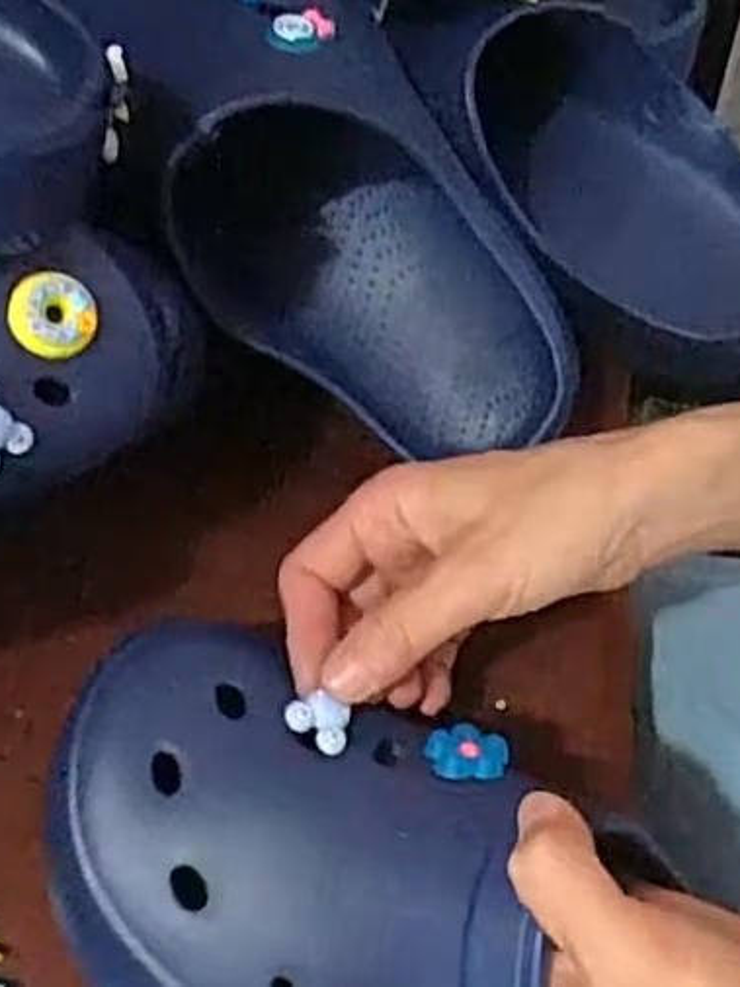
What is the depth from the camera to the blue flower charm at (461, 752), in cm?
34.0
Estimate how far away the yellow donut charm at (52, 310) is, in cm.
32.5
